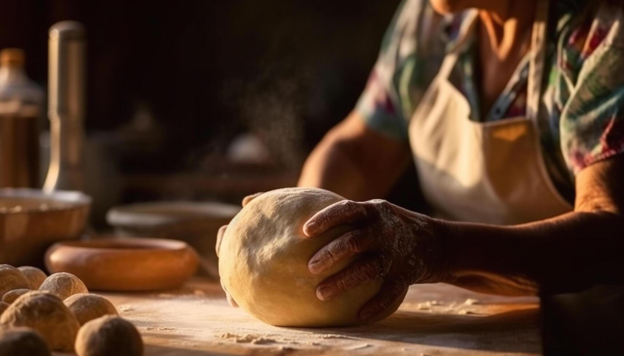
Q1. how long is the wooden bowl near column 124, row 262 actually, not in the image
[centimeters] Write numbers in words.
A1. Twenty-two centimetres

Q2. Let me know the depth of the wooden bowl near column 124, row 262. [centimeters] Write numbers in words.
A2. One hundred seventy-one centimetres

